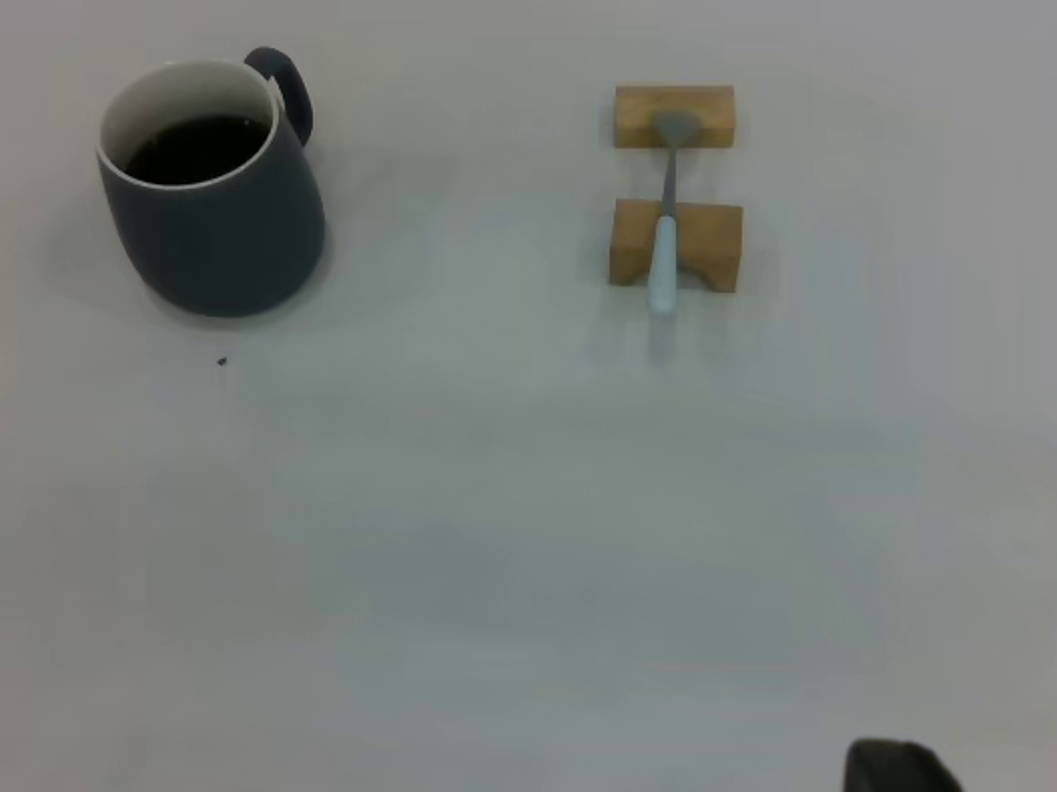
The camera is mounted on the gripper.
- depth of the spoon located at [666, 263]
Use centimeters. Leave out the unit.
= 56.9
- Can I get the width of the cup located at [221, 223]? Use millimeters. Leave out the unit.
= 91
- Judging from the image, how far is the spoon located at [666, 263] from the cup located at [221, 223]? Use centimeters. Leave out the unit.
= 20.2
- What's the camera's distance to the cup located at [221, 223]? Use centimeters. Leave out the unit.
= 54.1
